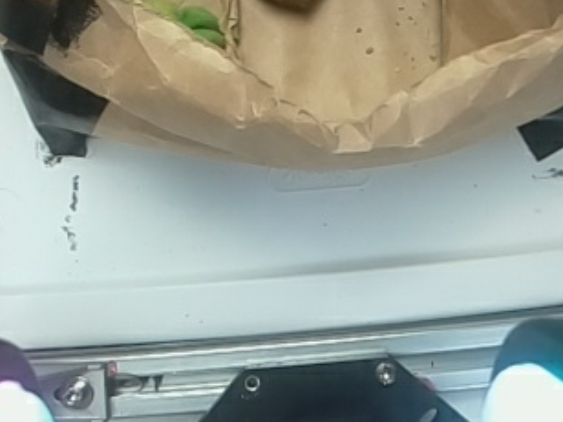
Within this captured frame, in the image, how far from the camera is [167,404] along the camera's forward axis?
0.286 m

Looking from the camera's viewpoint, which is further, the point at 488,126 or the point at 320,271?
the point at 320,271

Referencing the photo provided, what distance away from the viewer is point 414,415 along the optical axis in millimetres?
264

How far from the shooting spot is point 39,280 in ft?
0.945

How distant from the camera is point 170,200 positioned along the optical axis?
11.39 inches

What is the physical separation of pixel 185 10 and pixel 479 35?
0.463 ft

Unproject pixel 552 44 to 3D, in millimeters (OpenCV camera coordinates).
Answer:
(78, -47, 170)

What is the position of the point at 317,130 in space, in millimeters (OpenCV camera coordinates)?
(10, -21, 162)

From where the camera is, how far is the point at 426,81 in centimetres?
17.0

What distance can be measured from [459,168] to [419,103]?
0.133 m

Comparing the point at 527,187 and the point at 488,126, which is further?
the point at 527,187

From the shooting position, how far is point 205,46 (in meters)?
0.162

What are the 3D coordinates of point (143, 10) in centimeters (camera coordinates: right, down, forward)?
(-3.8, -5.6, 16.2)

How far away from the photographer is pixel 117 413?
11.20 inches

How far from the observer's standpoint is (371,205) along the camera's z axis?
29.1 cm

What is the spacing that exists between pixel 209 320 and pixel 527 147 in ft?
0.568

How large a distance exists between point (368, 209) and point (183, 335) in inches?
4.17

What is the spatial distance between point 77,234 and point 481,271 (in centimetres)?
19.4

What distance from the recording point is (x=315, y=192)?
0.953ft

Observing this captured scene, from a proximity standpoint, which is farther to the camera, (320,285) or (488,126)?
(320,285)
